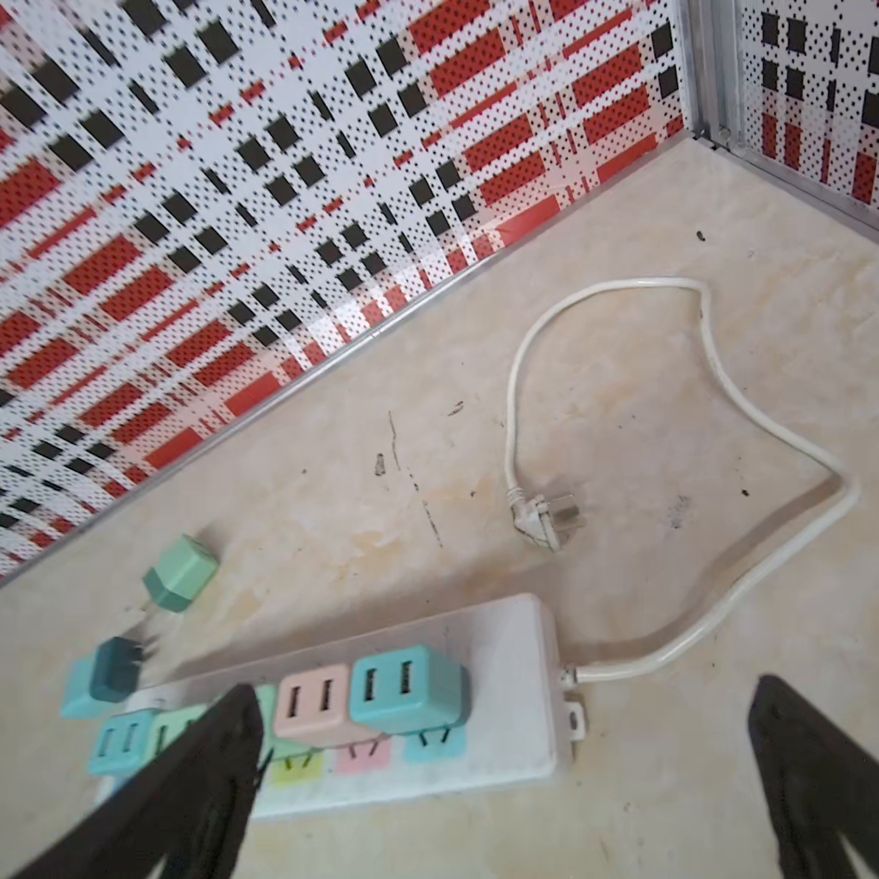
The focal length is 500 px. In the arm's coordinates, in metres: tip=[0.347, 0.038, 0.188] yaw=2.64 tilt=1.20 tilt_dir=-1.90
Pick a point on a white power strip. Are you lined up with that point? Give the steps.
White power strip: pixel (507, 748)
Where the gripper would land if lowered vertically: (656, 800)
Error right in the picture ~ -0.058 m
Error up in the picture ~ 0.018 m
Picture right, in the arm's axes = (cos(yaw), sin(yaw)) = (cos(2.64), sin(2.64)) = (-0.877, 0.481)
Picture up, in the arm's axes = (-sin(yaw), cos(yaw)) = (-0.481, -0.877)
Move = error right * picture right + error up * picture up = -0.058 * (-0.877, 0.481) + 0.018 * (-0.481, -0.877) = (0.042, -0.044) m
Target = tip + move = (0.347, 0.038) + (0.042, -0.044) = (0.389, -0.006) m
Distance to move = sqrt(0.042**2 + (-0.044)**2) = 0.061 m
Lined up (within 0.02 m)? 0.061 >= 0.02, so no
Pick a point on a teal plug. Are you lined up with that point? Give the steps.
Teal plug: pixel (188, 563)
Where the gripper would land if lowered vertically: (656, 800)
Error right in the picture ~ -0.334 m
Error up in the picture ~ 0.159 m
Picture right, in the arm's axes = (cos(yaw), sin(yaw)) = (cos(2.64), sin(2.64)) = (-0.877, 0.481)
Picture up, in the arm's axes = (-sin(yaw), cos(yaw)) = (-0.481, -0.877)
Move = error right * picture right + error up * picture up = -0.334 * (-0.877, 0.481) + 0.159 * (-0.481, -0.877) = (0.216, -0.300) m
Target = tip + move = (0.347, 0.038) + (0.216, -0.300) = (0.563, -0.262) m
Distance to move = sqrt(0.216**2 + (-0.300)**2) = 0.370 m
Lined up (within 0.02 m)? 0.370 >= 0.02, so no
